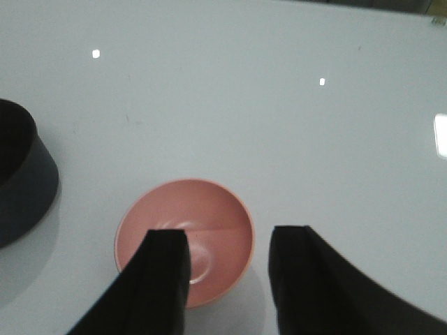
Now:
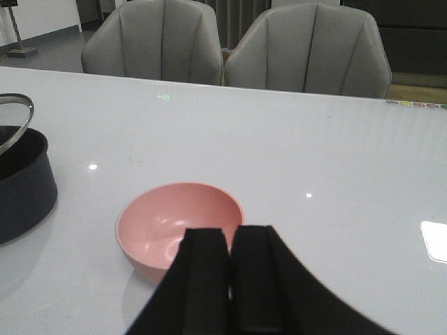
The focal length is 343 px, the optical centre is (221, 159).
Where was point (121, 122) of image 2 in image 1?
[112, 62]
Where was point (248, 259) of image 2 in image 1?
on the gripper
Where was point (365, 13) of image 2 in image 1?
out of view
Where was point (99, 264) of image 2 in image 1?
[103, 266]
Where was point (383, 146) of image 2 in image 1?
[416, 98]
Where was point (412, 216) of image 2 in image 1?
[439, 201]
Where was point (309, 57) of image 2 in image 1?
out of view
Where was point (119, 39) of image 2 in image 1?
out of view
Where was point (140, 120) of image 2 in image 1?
[135, 59]
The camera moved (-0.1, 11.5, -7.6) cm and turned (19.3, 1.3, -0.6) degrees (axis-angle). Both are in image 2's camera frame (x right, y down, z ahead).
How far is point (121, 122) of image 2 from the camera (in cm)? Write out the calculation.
Match in image 1: (112, 62)
Lens distortion: small
Corrected for the turn = (112, 62) rotated by (-19.3, -1.3, 0.6) degrees = (108, 179)
Disparity in y = 179 - 122 = 57 px
Pixels from centre = 179 - 159 = 20 px
Depth = (focal length · move down - pixels from centre · move ahead) / disparity = (343 · 11.5 - 20 · (-7.6)) / 57 = (3944.5 - (-152)) / 57 = 4096.5 / 57 = 71.9 cm
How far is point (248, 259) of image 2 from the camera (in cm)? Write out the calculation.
Match in image 1: it moves with the camera, so can't triangulate
Depth ≈ 10.0 cm
